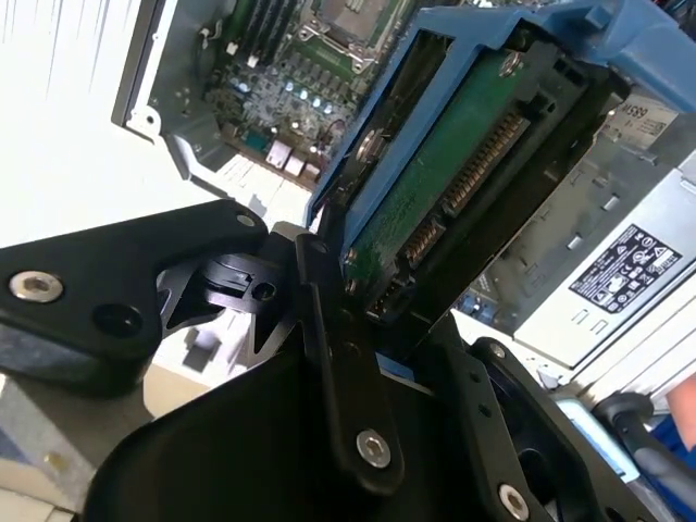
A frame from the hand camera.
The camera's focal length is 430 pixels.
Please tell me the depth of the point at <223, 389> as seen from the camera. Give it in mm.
Depth: 74 mm.

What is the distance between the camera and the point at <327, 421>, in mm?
Estimated at 69 mm.

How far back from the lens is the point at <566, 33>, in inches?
3.3 in.

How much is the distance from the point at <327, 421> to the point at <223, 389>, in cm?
Around 1.9 cm.

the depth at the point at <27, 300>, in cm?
Approximately 6.4 cm.

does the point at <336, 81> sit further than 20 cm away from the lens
yes

